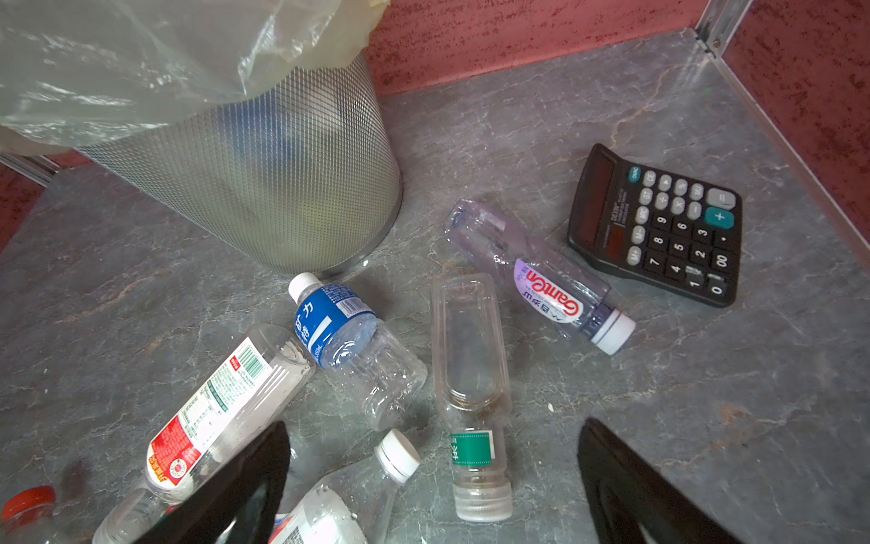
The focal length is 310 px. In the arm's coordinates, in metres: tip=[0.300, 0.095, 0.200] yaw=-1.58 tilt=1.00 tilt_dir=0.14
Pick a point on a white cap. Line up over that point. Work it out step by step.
White cap: pixel (397, 454)
Where the gripper would land: (475, 444)
Offset right in the picture: about -0.059 m
Offset up in the picture: about -0.006 m
Picture right, in the arm's axes = (cos(yaw), sin(yaw)) = (cos(-1.58), sin(-1.58)) = (-0.009, -1.000)
Picture up, in the arm's axes = (-sin(yaw), cos(yaw)) = (1.000, -0.009)
Move = offset right * picture right + offset up * picture up = -0.059 * (-0.009, -1.000) + (-0.006) * (1.000, -0.009) = (-0.005, 0.059) m
Goal = tip + move = (0.300, 0.095) + (-0.005, 0.059) = (0.295, 0.154) m
Distance to move = sqrt((-0.005)^2 + 0.059^2) = 0.059 m
Lined up already (within 0.02 m)? 0.059 >= 0.02, so no
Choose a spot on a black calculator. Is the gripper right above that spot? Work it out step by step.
Black calculator: pixel (657, 223)
Where the gripper would land: (475, 444)
Offset right in the picture: about 0.179 m
Offset up in the picture: about 0.165 m
Picture right, in the arm's axes = (cos(yaw), sin(yaw)) = (cos(-1.58), sin(-1.58)) = (-0.009, -1.000)
Picture up, in the arm's axes = (-sin(yaw), cos(yaw)) = (1.000, -0.009)
Move = offset right * picture right + offset up * picture up = 0.179 * (-0.009, -1.000) + 0.165 * (1.000, -0.009) = (0.163, -0.180) m
Goal = tip + move = (0.300, 0.095) + (0.163, -0.180) = (0.463, -0.085) m
Distance to move = sqrt(0.163^2 + (-0.180)^2) = 0.243 m
Lined up (within 0.02 m)? 0.243 >= 0.02, so no
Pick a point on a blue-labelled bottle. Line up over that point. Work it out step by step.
Blue-labelled bottle: pixel (367, 363)
Where the gripper would land: (475, 444)
Offset right in the picture: about -0.084 m
Offset up in the picture: about 0.055 m
Picture right, in the arm's axes = (cos(yaw), sin(yaw)) = (cos(-1.58), sin(-1.58)) = (-0.009, -1.000)
Picture up, in the arm's axes = (-sin(yaw), cos(yaw)) = (1.000, -0.009)
Move = offset right * picture right + offset up * picture up = -0.084 * (-0.009, -1.000) + 0.055 * (1.000, -0.009) = (0.056, 0.084) m
Goal = tip + move = (0.300, 0.095) + (0.056, 0.084) = (0.356, 0.179) m
Distance to move = sqrt(0.056^2 + 0.084^2) = 0.101 m
Lined up already (within 0.02 m)? 0.101 >= 0.02, so no
